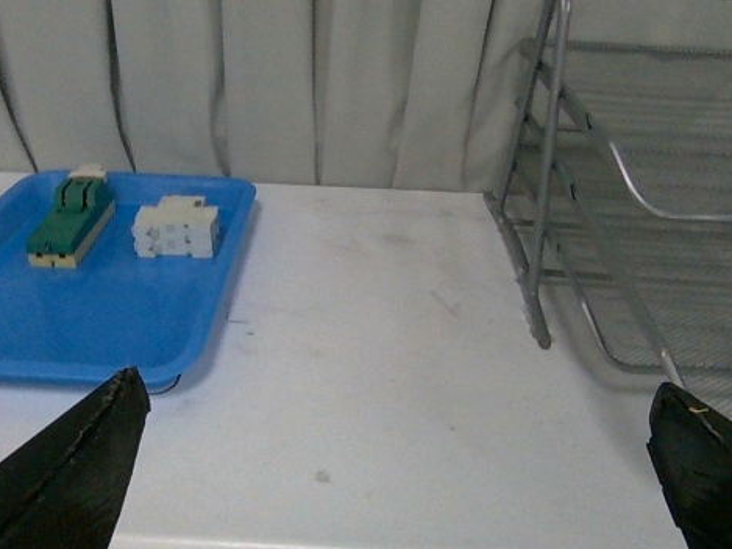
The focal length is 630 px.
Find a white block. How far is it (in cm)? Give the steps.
Pixel: (178, 226)
Endpoints: (133, 226), (219, 226)
Span in pixels = 219 − 133 = 86 px
True span ≈ 8.1 cm
Distance from the camera = focal length × true span ÷ span in pixels = 630 × 8.1 ÷ 86 = 59.3 cm
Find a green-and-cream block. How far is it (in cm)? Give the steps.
Pixel: (72, 214)
Endpoints: (52, 209), (98, 235)
Span in pixels = √((98 − 52)² + (235 − 209)²) = 53 px
True span ≈ 5.5 cm
Distance from the camera = focal length × true span ÷ span in pixels = 630 × 5.5 ÷ 53 = 65.4 cm
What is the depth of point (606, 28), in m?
0.627
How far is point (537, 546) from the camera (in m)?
0.359
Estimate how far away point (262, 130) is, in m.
0.701
